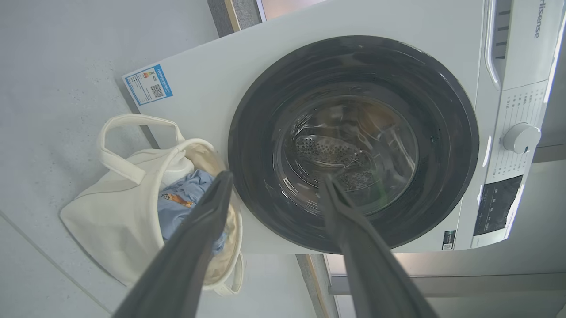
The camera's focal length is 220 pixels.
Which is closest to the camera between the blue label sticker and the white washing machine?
white washing machine
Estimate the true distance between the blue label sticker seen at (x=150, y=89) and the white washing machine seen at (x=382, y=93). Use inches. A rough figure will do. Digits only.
18
